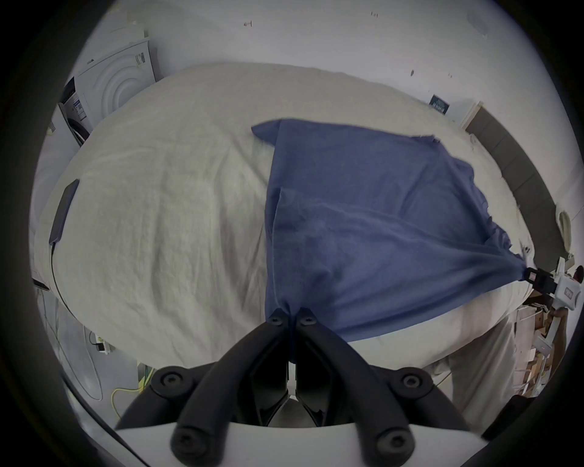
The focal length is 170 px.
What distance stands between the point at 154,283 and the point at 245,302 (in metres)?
0.109

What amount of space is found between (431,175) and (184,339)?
18.18 inches

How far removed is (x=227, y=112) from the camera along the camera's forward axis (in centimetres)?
28.5

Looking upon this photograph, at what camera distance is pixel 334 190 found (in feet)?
0.705

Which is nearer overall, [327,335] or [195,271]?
[327,335]

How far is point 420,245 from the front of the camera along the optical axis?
194 mm

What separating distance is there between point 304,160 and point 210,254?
171mm

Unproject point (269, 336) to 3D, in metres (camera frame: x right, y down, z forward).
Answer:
(-0.012, 0.050, 0.075)

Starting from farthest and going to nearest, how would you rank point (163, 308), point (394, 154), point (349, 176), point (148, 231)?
point (394, 154)
point (349, 176)
point (148, 231)
point (163, 308)

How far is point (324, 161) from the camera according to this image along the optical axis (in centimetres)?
23.1

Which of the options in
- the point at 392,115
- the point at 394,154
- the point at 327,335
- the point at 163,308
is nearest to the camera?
the point at 327,335

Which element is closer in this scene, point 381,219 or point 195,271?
point 195,271

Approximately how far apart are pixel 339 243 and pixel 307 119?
26.9 centimetres

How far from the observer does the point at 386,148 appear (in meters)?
0.266

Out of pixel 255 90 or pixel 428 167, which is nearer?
pixel 428 167

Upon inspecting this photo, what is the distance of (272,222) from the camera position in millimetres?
190

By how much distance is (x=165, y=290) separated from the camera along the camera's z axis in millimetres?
146

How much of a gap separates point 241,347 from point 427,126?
808 mm

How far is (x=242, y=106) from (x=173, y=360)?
0.450 meters

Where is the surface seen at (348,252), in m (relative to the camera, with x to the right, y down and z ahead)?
(0.060, 0.020, 0.181)

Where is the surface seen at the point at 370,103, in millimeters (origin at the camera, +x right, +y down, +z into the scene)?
(251, -419, 413)

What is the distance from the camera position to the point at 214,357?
13.1 centimetres

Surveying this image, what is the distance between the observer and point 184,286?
0.153 metres
